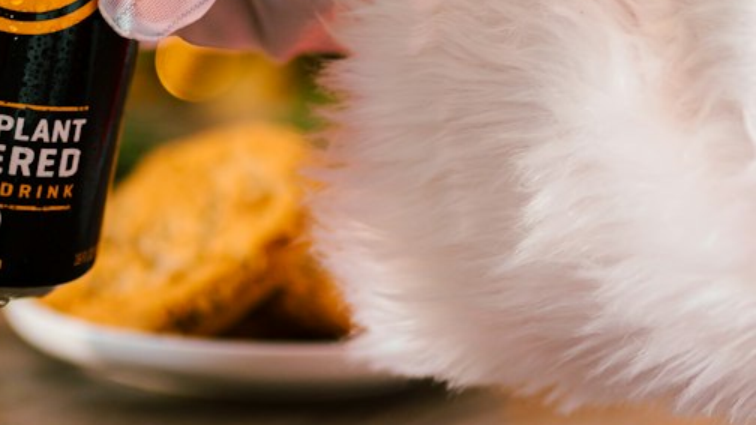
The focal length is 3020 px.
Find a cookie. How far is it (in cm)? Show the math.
Position in the image: (197, 233)
Edge pixels: (89, 320), (302, 140)
Size in the image = sqrt((302 - 89)^2 + (320 - 140)^2) = 279 px
Actual size: about 8.3 cm
Distance = focal length * actual size / size in the image = 3020 * 8.3 / 279 = 89.8 cm
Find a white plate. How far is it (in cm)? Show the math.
Position in the image: (203, 361)
Edge pixels: (9, 325), (414, 383)
Size in the image = sqrt((414 - 9)^2 + (383 - 325)^2) = 409 px
Actual size: about 11.5 cm
Distance = focal length * actual size / size in the image = 3020 * 11.5 / 409 = 84.9 cm
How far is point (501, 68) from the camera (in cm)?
77.2
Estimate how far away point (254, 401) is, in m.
0.86
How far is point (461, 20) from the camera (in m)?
0.78
